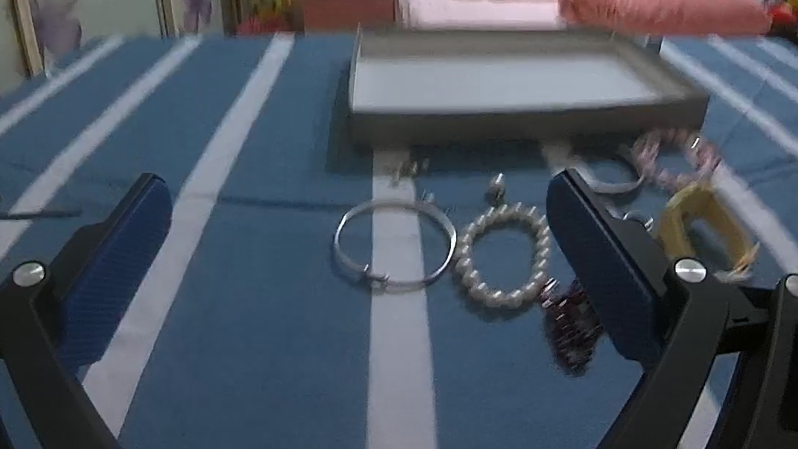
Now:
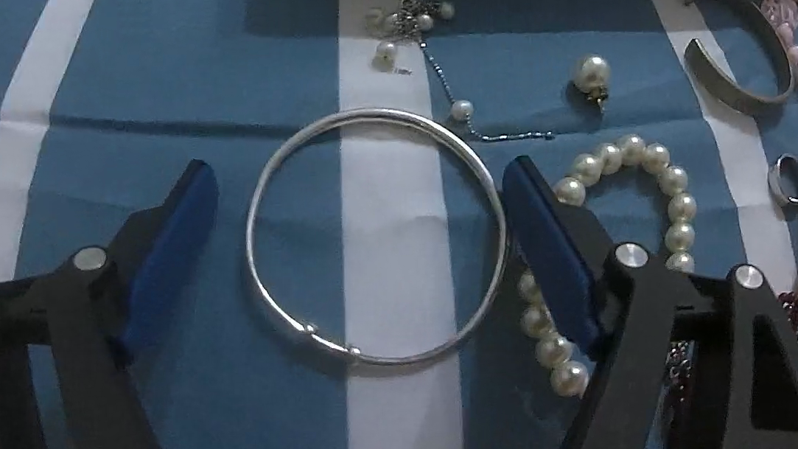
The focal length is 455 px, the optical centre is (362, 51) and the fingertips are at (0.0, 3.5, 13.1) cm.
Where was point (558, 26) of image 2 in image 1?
[490, 167]
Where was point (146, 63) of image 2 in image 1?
[273, 180]
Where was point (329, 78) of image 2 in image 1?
[367, 190]
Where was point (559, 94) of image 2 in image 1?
[482, 194]
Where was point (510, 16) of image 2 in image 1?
[460, 166]
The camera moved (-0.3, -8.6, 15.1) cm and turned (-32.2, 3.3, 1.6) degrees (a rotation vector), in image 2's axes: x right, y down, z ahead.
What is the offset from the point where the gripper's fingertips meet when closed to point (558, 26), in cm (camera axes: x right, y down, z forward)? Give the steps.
In image 1: (490, 167)
Lens distortion: too large to triangulate
Depth by eye ≈ 15.5 cm
Right of the camera ≈ 7.2 cm
Down from the camera ≈ -0.9 cm
From the fingertips = (right, down, depth) − fingertips = (7.2, -0.9, 15.5) − (0.0, 3.5, 13.1) = (7.2, -4.4, 2.4) cm
If I closed now, would that point be between the fingertips? no
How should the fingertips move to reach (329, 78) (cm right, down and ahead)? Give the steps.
In image 1: (367, 190)
Lens distortion: small
Without the rotation = (367, 190) rotated by (32.2, -3.3, -1.6) degrees = (340, -73)
Parallax in y = -73 − 78 = -151 px
Pixels from centre = -73 − 51 = -124 px
Depth = (focal length × move down − pixels from centre × move ahead) / parallax = (455 × (-8.6) − (-124) × 15.1) / (-151) = (-3913 − (-1872.4)) / (-151) = -2040.6 / (-151) = 13.5 cm
Right of the camera = (x − centre x) × depth / focal length = (329 − 362) × 13.5 / 455 = -1.0 cm
Down from the camera = (y − centre y) × depth / focal length = (78 − 51) × 13.5 / 455 = 0.8 cm
From the fingertips = (right, down, depth) − fingertips = (-1.0, 0.8, 13.5) − (0.0, 3.5, 13.1) = (-1.0, -2.7, 0.4) cm
If I closed now, would that point be between the fingertips? no
